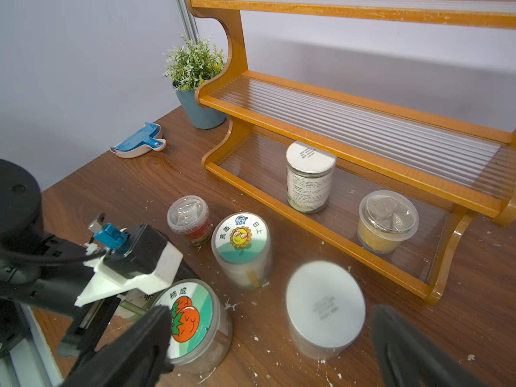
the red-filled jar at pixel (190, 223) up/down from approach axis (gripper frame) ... 4.6 inches down.
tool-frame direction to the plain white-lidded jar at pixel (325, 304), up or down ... Down.
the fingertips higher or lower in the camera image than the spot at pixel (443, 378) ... Higher.
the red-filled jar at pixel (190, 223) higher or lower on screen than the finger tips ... Higher.
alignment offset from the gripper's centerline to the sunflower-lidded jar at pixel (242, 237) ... 1.2 inches to the left, then 4.1 inches down.
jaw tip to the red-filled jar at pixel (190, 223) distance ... 11.7 inches.
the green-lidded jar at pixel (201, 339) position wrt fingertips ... 2.6 inches to the left, then 5.9 inches down, then 3.2 inches forward.
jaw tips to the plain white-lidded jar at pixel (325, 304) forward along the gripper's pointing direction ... 3.9 inches.
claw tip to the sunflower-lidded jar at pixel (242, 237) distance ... 8.8 inches.
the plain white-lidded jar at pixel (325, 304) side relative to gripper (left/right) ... Right.
